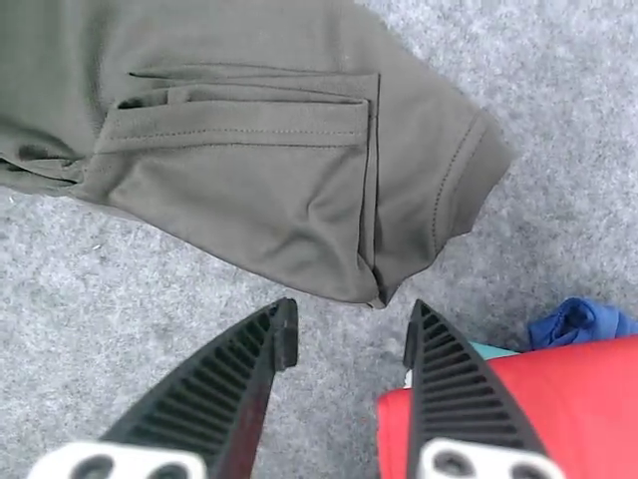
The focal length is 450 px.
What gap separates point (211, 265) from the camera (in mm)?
222

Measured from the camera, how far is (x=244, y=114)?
0.213 metres

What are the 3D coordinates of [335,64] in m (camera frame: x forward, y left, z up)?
(0.215, -0.003, 0.084)

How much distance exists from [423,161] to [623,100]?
115 millimetres

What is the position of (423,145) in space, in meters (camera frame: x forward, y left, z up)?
(0.224, -0.047, 0.047)

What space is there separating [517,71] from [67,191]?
0.740 ft

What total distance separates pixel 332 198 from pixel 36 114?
13.8cm

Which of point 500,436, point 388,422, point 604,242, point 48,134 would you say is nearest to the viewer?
point 500,436

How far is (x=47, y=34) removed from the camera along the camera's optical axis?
19.5 cm

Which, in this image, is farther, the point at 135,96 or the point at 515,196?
the point at 515,196

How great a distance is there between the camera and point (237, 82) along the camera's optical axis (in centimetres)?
21.0

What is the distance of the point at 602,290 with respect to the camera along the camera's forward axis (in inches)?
10.04

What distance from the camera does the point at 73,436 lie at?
0.225 meters

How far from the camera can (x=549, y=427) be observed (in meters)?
0.172

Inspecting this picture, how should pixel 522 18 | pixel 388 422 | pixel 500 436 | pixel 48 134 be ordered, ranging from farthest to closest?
pixel 522 18, pixel 48 134, pixel 388 422, pixel 500 436

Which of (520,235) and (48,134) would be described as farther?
(520,235)

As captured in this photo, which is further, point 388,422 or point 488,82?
point 488,82

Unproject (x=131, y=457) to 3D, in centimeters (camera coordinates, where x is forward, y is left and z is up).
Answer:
(7.0, 3.1, -3.4)

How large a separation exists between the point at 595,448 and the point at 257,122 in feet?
0.646

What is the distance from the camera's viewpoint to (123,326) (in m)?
0.220

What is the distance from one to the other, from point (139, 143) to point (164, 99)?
0.023 meters

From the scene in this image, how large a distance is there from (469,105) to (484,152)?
2.5cm

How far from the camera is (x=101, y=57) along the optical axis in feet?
0.657
